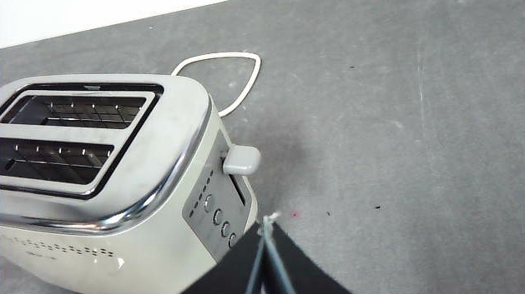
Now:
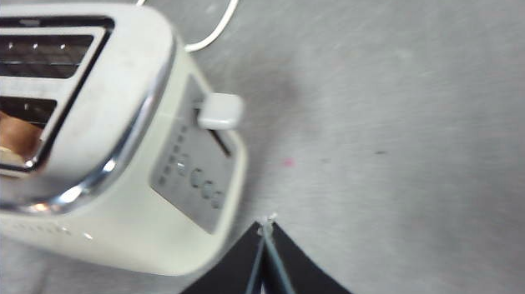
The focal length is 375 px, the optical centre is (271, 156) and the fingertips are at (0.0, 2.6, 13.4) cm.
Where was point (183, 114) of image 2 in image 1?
[211, 161]
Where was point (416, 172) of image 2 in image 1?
[409, 225]
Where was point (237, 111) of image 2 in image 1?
[255, 160]
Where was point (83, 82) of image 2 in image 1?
[137, 131]
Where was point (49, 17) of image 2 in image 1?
[109, 83]
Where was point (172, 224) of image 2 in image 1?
[194, 256]
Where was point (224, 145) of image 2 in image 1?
[241, 193]
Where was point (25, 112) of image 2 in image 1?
[80, 158]
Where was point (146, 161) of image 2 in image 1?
[182, 196]
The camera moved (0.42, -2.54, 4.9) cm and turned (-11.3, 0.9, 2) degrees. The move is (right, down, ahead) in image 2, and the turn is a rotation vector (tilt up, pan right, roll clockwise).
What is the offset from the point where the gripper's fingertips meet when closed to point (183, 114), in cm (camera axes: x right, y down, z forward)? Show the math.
In image 1: (211, 161)
Lens distortion: small
Corrected for the turn = (211, 161) rotated by (11.3, -0.9, -2) degrees = (203, 88)
Parallax in y = 88 - 114 = -26 px
Pixels from centre = 88 - 156 = -68 px
Depth = (focal length * move down - pixels from centre * move ahead) / parallax = (375 * (-2.54) - (-68) * 4.9) / (-26) = (-952.5 - (-333.2)) / (-26) = -619.3 / (-26) = 23.8 cm
Right of the camera = (x - centre x) * depth / focal length = (183 - 271) * 23.8 / 375 = -5.6 cm
Down from the camera = (y - centre y) * depth / focal length = (114 - 156) * 23.8 / 375 = -2.7 cm
Offset = (right, down, depth) - fingertips = (-5.6, -2.7, 23.8) - (0.0, 2.6, 13.4) = (-5.6, -5.3, 10.4) cm
If I closed now, would that point be between the fingertips? no
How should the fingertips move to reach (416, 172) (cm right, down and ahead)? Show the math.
In image 1: (409, 225)
Lens distortion: small
Corrected for the turn = (409, 225) rotated by (11.3, -0.9, -2) degrees = (401, 145)
Parallax in y = 145 - 172 = -27 px
Pixels from centre = 145 - 156 = -11 px
Depth = (focal length * move down - pixels from centre * move ahead) / parallax = (375 * (-2.54) - (-11) * 4.9) / (-27) = (-952.5 - (-53.9)) / (-27) = -898.6 / (-27) = 33.3 cm
Right of the camera = (x - centre x) * depth / focal length = (416 - 271) * 33.3 / 375 = 12.9 cm
Down from the camera = (y - centre y) * depth / focal length = (172 - 156) * 33.3 / 375 = 1.4 cm
Offset = (right, down, depth) - fingertips = (12.9, 1.4, 33.3) - (0.0, 2.6, 13.4) = (12.9, -1.2, 19.9) cm
If I closed now, would that point be between the fingertips? no
